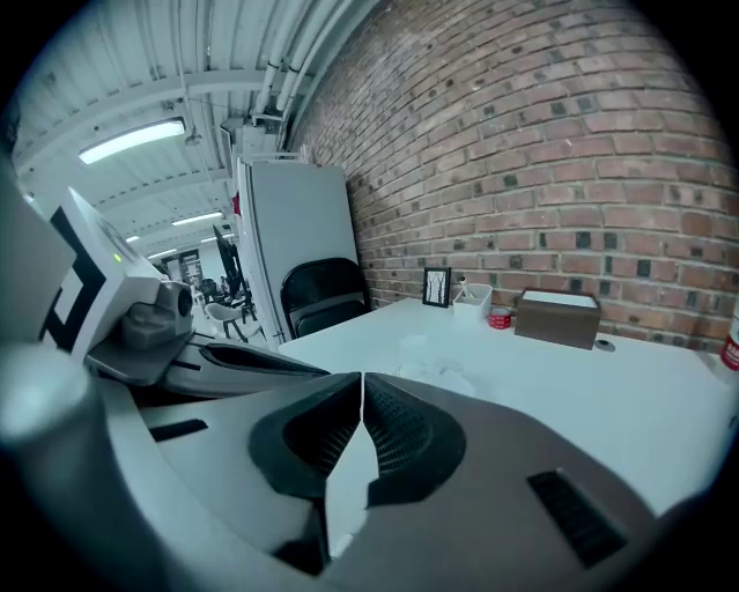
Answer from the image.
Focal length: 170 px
I'm trying to tell which is farther from the camera, the point at <436, 371> or the spot at <452, 201>.
The spot at <452, 201>.
The spot at <260, 252>: more than 30 centimetres from the lens or not? (Y/N)
Y.
Depth of the spot at <436, 208> from the viewer? (Unit: centimeters) No need to be exact. Spell it out.
Fifty-eight centimetres.
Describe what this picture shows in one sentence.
A fisheye view past dark gripper fingers shows a white table against a brick wall, holding a small black frame, a white holder, a roll of red tape and a brown box, with a black chair and a tall pale cabinet behind.
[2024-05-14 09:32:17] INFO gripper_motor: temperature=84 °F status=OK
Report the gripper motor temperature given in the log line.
84 °F
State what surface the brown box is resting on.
It is resting on a white tabletop.
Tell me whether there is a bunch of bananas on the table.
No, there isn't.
hey which is further back, the spot at <378, 170> or the spot at <213, 252>
The spot at <213, 252>.
